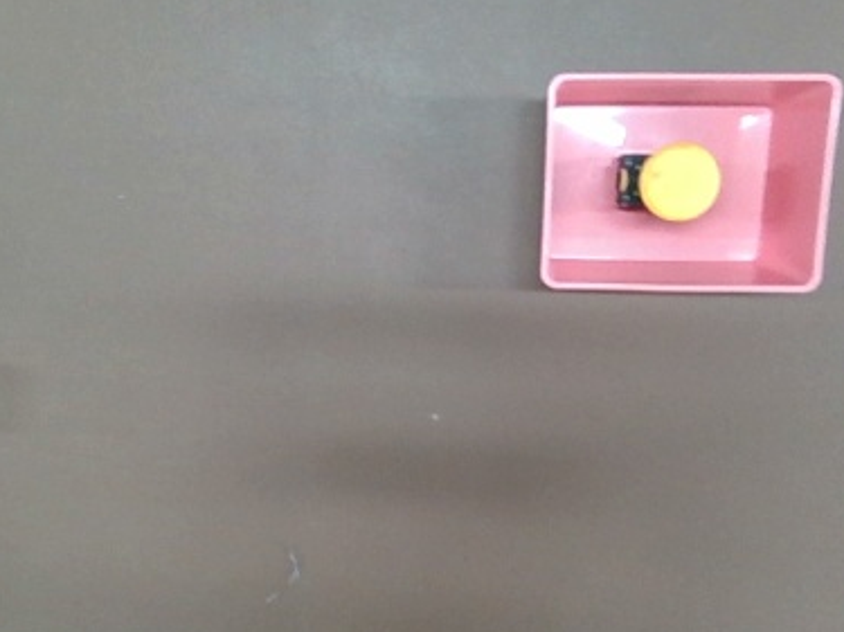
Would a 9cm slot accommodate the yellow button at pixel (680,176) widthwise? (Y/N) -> Y
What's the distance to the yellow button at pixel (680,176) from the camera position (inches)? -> 17.0in
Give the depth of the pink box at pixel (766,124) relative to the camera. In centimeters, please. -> 49.9cm
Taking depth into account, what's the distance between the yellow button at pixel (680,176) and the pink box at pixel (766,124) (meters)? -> 0.109m
